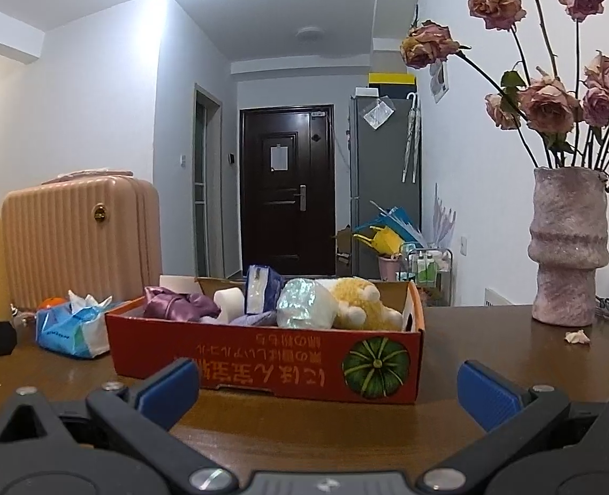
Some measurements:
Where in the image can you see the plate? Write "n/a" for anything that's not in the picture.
n/a
Does the photo show a purple satin cloth? Return a boolean.
true
Please report the distance between the lens and the white roll. I need it in inches. Just the number. Write "n/a" for anything that's not in the picture.
21.3
Point to a small blue carton. Write "n/a" for anything that's not in the picture.
x=257, y=289
Please give distance of the spot at x=507, y=105 from the spot at x=498, y=27. I need it in inches. Just the number.
4.4
Is there a yellow plush toy in this image? Return a boolean.
true
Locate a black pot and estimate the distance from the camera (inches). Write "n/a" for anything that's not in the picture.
n/a
